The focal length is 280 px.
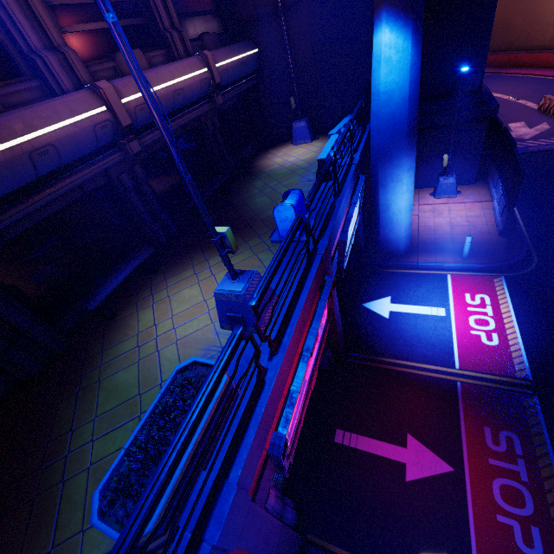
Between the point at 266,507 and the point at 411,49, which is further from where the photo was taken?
the point at 411,49

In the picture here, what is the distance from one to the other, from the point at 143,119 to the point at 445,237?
12.9 m

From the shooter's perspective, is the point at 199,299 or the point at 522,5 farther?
the point at 522,5

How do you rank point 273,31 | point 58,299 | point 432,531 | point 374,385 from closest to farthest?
1. point 432,531
2. point 58,299
3. point 374,385
4. point 273,31

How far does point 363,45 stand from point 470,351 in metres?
14.4

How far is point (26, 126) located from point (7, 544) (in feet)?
23.6

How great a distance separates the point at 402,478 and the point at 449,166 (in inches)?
565

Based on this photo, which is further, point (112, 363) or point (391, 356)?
point (391, 356)

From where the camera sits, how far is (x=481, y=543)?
586 cm

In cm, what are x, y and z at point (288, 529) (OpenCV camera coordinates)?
(23, 495, 543)

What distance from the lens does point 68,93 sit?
6.45 metres

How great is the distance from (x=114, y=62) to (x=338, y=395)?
1216 cm

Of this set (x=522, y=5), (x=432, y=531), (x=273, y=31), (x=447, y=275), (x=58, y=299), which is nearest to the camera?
(x=432, y=531)

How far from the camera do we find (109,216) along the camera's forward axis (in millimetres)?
8500

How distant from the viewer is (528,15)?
1079 inches

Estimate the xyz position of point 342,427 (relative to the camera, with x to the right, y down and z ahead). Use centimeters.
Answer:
(193, 444, 819)

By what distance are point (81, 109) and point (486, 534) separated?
13085mm

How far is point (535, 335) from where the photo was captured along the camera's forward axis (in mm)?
8711

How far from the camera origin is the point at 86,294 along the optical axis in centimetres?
728

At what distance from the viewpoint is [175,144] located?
3.94m

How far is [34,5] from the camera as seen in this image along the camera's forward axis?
20.5ft

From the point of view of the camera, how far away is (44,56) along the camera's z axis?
20.8 ft

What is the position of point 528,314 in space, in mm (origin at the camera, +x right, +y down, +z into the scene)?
(8411, 1260, 9266)
